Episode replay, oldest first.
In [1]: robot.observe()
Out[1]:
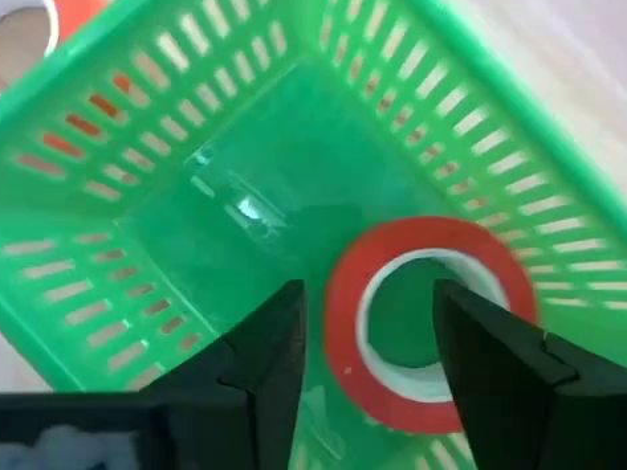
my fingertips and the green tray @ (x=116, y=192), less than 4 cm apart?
no
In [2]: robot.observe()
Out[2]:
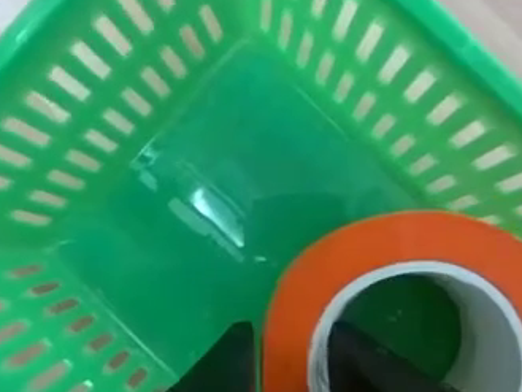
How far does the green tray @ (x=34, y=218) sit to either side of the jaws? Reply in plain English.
Just about 7.4 cm left.
